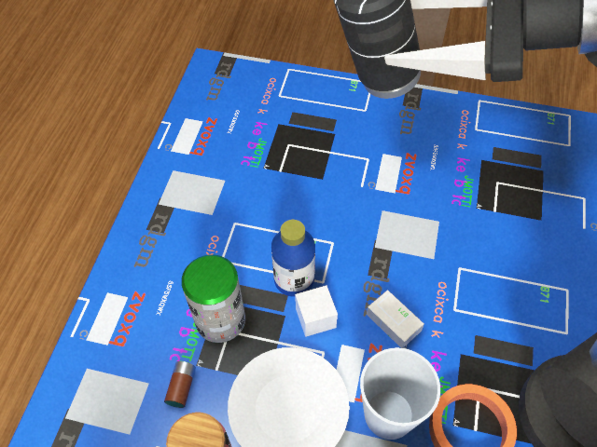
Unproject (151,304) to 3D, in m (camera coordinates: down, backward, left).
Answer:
(0.110, -0.856, 0.198)

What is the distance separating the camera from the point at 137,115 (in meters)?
1.979

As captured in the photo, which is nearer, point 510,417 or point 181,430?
point 181,430

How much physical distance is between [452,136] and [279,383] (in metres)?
0.485

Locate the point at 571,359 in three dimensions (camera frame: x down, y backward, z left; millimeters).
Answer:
(139, -649, -278)

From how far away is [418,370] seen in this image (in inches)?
28.29

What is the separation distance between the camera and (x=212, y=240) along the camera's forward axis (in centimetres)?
91.0

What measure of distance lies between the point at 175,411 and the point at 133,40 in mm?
1679

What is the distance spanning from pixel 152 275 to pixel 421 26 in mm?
1043

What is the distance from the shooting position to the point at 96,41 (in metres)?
2.164

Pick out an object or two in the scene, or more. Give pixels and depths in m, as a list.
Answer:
- box (395, 318): 0.816 m
- bottle (293, 258): 0.783 m

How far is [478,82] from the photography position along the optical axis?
2.046 m

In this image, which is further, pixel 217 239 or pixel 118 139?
pixel 118 139

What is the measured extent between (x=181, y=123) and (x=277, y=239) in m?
0.343

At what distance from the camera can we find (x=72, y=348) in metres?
0.823

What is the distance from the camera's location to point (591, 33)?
63.3 cm

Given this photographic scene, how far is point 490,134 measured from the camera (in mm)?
1014

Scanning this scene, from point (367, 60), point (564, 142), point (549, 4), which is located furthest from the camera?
point (564, 142)
